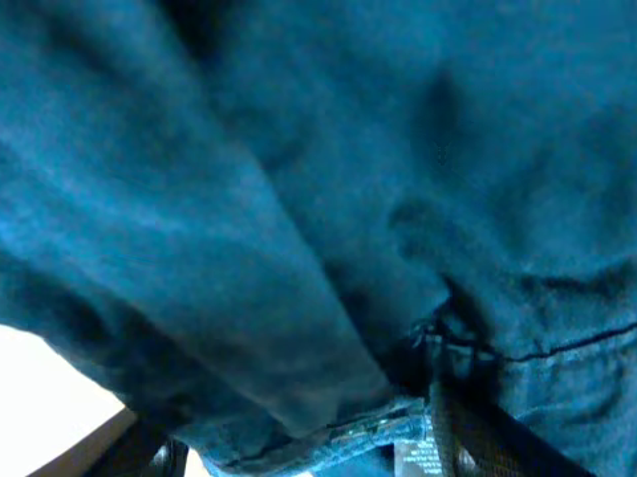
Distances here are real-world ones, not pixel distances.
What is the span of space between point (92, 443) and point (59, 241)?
0.04m

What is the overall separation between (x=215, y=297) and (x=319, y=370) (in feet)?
0.09

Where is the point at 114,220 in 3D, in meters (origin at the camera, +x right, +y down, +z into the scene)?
(-0.037, -0.003, 0.078)

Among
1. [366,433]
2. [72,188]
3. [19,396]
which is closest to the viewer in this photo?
[72,188]

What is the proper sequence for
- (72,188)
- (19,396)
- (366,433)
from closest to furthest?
(72,188), (366,433), (19,396)

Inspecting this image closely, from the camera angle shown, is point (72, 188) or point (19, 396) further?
point (19, 396)

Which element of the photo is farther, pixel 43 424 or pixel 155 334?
pixel 43 424

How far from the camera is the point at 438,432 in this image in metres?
0.09

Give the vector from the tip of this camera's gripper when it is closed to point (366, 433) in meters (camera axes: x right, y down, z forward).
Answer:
(0.011, 0.010, 0.002)

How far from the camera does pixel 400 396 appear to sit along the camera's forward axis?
98 millimetres

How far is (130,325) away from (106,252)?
0.052 feet

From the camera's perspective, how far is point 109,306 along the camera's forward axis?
0.08 m

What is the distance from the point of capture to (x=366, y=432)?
0.317 ft

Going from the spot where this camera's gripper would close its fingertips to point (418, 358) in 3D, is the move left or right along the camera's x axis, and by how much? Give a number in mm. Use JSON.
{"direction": "right", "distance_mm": 22}

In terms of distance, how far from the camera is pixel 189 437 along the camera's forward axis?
0.09m

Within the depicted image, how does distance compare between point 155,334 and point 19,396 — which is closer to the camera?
point 155,334

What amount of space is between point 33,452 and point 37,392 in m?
0.03

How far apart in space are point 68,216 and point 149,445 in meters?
0.04

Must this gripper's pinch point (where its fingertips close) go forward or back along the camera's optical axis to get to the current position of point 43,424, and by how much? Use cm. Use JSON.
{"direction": "forward", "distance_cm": 4.1}

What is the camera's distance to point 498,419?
7.0 cm

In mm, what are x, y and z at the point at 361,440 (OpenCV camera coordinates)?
(10, 46, 97)

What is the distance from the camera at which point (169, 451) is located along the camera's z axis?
8.1cm

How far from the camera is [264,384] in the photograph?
0.09 metres

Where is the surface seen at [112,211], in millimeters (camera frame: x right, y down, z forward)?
(-37, -5, 77)

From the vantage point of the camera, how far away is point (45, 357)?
126 millimetres

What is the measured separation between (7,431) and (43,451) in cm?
1.3

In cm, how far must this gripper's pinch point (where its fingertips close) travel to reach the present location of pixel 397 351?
2.0
